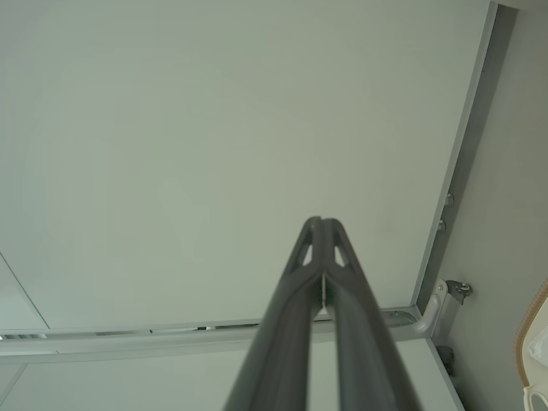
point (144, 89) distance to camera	0.624 meters
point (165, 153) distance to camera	0.689 meters
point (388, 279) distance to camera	0.901 meters
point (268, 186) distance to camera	0.737 meters
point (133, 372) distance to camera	0.818 meters
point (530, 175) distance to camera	0.536 meters
